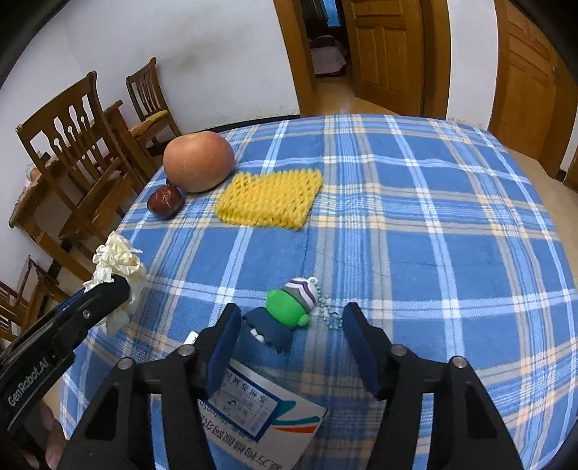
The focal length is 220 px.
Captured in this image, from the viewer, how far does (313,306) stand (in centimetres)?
12.6

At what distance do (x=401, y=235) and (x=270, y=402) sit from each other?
5.30 inches

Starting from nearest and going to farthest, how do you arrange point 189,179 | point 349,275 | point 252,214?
point 349,275, point 252,214, point 189,179

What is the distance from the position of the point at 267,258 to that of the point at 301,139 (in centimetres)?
16.9

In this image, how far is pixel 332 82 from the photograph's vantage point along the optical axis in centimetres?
212.4

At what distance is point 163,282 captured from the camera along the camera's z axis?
0.549 feet

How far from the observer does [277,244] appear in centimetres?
16.3

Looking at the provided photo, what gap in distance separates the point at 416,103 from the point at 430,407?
178.3 centimetres

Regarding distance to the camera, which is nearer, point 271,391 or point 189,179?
point 271,391

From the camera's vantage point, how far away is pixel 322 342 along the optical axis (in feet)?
0.39

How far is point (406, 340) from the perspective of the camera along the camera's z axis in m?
0.11

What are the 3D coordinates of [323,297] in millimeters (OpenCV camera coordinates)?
(21, 28, 133)

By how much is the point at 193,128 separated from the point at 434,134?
1833 millimetres

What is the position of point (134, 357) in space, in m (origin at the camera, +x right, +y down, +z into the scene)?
(-0.125, 0.085, 0.131)

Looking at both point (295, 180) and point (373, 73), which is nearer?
point (295, 180)

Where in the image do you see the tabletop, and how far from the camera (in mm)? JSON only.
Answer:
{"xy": [452, 231], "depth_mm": 136}

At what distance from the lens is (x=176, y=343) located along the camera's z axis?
0.13 m

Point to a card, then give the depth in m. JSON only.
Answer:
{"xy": [260, 405], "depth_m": 0.087}

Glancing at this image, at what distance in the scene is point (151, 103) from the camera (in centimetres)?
118.9
